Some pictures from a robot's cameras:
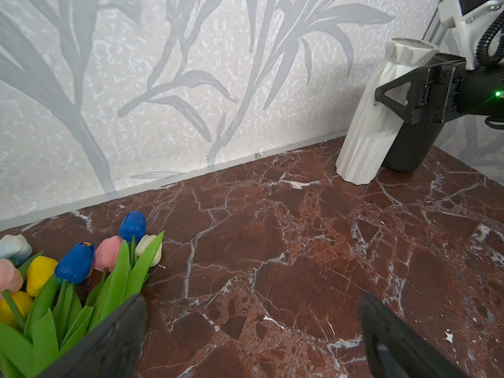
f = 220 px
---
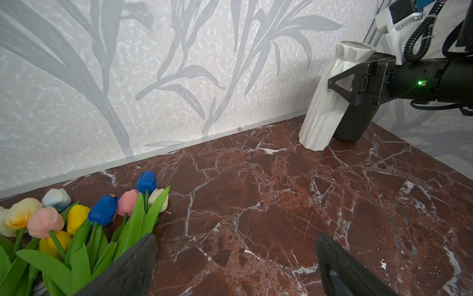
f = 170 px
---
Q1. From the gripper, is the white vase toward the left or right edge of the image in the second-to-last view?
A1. right

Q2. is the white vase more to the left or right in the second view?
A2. right

